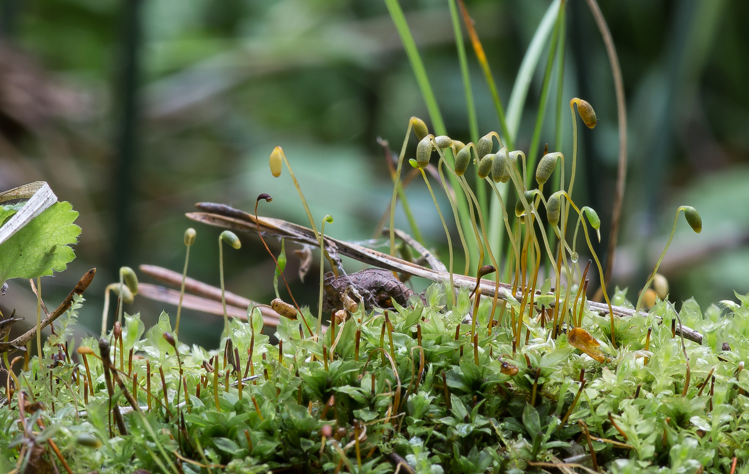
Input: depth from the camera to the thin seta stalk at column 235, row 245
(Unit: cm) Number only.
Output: 7.9
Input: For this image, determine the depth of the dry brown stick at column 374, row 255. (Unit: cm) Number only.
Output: 8.9
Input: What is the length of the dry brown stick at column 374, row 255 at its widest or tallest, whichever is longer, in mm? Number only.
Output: 67
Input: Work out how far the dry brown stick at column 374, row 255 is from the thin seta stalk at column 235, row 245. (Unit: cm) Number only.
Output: 1.7
